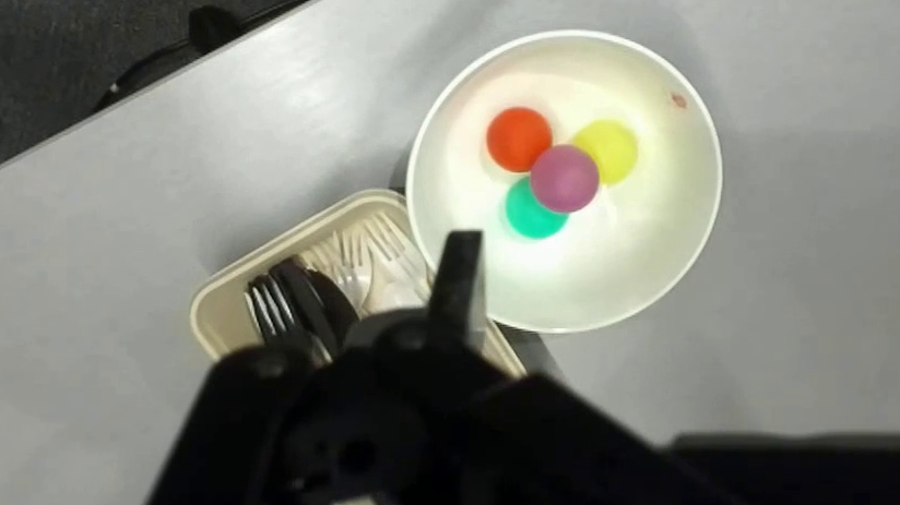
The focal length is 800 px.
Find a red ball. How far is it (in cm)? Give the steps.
Position in the image: (517, 137)
Edge pixels: (495, 163), (539, 112)
Span in pixels = √((539 − 495)² + (163 − 112)²) = 67 px
Physical span ≈ 4.1 cm
Depth = focal length × physical span ÷ span in pixels = 800 × 4.1 ÷ 67 = 49.0 cm
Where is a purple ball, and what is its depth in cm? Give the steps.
Position in the image: (566, 177)
Edge pixels: (536, 162), (594, 197)
Span in pixels = √((594 − 536)² + (197 − 162)²) = 68 px
Physical span ≈ 4.0 cm
Depth = focal length × physical span ÷ span in pixels = 800 × 4.0 ÷ 68 = 47.1 cm
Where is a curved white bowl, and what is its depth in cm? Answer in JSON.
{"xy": [649, 263], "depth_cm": 48.7}
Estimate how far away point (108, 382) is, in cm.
53.0
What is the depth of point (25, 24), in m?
1.212
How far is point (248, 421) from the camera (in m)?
0.097
